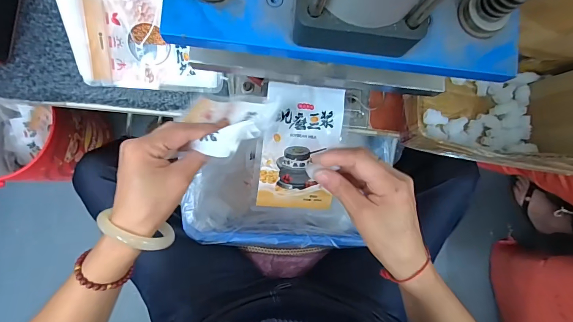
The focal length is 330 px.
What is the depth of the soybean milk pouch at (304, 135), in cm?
39.5
